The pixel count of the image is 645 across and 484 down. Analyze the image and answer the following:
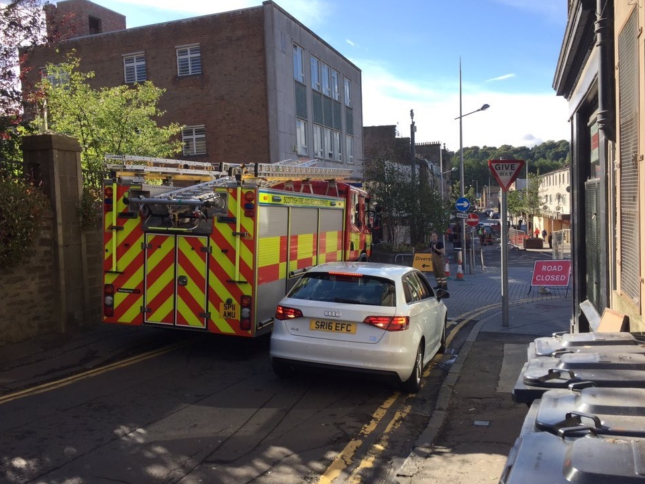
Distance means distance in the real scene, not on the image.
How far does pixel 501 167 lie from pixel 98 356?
809 centimetres

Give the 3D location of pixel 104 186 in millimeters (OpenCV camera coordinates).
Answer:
(-3281, -828, 8785)

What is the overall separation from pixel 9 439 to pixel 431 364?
5.87 meters

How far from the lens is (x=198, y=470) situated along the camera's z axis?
4.81m

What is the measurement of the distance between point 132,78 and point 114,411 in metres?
23.7

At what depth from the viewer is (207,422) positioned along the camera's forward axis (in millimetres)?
5942

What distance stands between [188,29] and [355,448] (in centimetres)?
2418

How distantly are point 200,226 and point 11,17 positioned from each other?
469cm

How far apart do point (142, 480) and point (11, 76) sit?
7.78 m

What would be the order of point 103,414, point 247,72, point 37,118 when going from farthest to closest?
point 247,72 → point 37,118 → point 103,414

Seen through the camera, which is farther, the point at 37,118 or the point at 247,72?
the point at 247,72

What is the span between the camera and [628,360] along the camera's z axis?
371 cm

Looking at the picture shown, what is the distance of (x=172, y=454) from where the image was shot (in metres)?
5.10

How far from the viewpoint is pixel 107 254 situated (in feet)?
28.9

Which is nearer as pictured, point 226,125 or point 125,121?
point 125,121

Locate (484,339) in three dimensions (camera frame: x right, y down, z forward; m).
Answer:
(2.98, 1.79, 10.78)

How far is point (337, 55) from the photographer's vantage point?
32.2 meters

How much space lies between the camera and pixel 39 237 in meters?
9.64

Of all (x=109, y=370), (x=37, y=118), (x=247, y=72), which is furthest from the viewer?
(x=247, y=72)

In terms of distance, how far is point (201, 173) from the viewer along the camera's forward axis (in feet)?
34.0

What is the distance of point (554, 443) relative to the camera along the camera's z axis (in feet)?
8.17

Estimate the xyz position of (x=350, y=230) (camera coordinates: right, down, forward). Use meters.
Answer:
(0.62, -0.26, 13.29)

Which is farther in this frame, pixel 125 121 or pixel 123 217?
pixel 125 121
